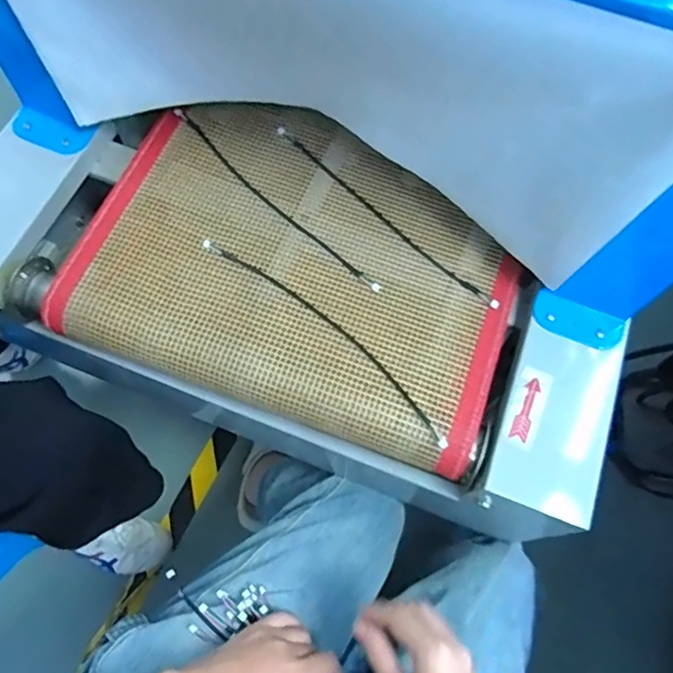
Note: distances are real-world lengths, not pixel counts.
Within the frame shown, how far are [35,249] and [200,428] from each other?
54.4 cm

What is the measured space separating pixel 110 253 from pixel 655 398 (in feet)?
3.03

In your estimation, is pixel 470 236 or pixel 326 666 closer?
pixel 326 666

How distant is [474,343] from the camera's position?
50.4 centimetres

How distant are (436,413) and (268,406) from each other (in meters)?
0.15

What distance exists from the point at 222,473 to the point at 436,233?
0.64 meters

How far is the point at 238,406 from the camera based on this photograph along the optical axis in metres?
0.52

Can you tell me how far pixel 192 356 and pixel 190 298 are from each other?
0.05m

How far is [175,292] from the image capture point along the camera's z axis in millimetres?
518

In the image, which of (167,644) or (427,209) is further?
(427,209)

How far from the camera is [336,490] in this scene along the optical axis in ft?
1.99

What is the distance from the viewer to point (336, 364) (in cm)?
50.1

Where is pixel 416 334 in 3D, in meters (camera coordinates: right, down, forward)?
(0.071, -0.002, 0.508)

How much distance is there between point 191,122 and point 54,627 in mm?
879

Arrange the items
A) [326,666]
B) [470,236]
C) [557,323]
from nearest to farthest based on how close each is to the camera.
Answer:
[326,666]
[557,323]
[470,236]

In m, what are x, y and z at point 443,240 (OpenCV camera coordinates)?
(0.104, -0.094, 0.558)

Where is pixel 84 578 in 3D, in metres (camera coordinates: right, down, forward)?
(-0.444, 0.427, 1.005)

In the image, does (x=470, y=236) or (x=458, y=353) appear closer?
(x=458, y=353)

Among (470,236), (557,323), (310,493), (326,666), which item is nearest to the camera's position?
(326,666)

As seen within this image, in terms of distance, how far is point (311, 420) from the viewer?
19.83 inches

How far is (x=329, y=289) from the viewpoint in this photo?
20.43 inches

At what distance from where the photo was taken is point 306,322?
509 millimetres

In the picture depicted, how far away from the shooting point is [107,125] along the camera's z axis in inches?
22.19
